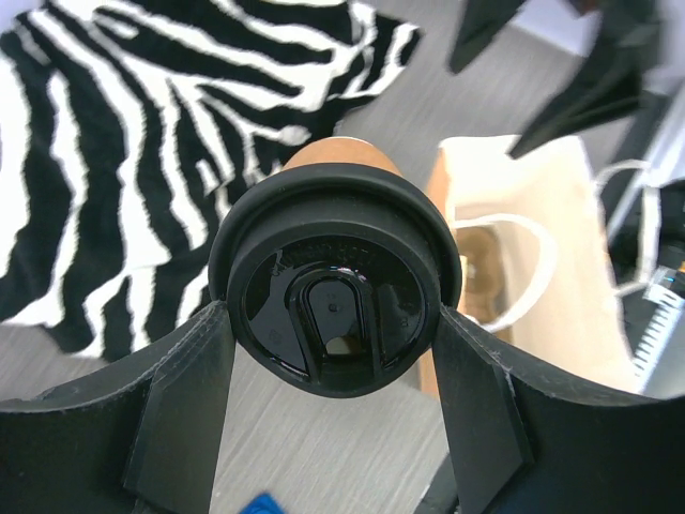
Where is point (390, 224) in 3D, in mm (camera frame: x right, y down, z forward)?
(14, -10, 126)

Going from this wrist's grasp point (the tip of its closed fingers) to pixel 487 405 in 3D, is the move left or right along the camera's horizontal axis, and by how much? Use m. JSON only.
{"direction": "right", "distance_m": 0.033}

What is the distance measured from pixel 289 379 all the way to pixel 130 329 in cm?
43.7

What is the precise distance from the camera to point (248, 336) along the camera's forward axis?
0.467ft

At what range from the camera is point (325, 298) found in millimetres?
139

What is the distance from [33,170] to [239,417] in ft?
1.22

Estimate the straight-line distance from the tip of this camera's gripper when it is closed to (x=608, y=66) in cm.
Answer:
17.6

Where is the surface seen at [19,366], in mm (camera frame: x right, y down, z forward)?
(-450, 149, 577)

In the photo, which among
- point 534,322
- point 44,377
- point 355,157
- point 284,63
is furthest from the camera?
point 44,377

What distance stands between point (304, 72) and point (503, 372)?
21.16 inches

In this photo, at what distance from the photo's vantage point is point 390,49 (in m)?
0.67

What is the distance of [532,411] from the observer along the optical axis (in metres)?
0.07

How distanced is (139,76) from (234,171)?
0.469ft

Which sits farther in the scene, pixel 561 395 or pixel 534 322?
pixel 534 322

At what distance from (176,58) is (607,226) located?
2.002 ft

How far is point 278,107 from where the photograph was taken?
0.53 metres

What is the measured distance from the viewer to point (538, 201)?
40.6 centimetres

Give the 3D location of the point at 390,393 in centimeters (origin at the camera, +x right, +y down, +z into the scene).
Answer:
(6.1, 17.7, 55.3)

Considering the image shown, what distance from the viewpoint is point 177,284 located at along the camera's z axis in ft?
1.75

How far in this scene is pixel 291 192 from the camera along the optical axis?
13.0 centimetres

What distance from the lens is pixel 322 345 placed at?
0.15 m

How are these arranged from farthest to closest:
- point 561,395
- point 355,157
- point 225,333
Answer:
point 355,157
point 225,333
point 561,395

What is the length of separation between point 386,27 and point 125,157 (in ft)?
1.52

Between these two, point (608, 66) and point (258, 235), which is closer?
point (258, 235)

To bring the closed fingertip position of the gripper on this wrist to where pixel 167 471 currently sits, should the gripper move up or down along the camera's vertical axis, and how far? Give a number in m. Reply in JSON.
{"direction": "down", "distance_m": 0.023}

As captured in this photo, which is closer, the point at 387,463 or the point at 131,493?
the point at 131,493

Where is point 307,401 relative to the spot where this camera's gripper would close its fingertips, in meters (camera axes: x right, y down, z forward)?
(-0.044, 0.169, 0.405)
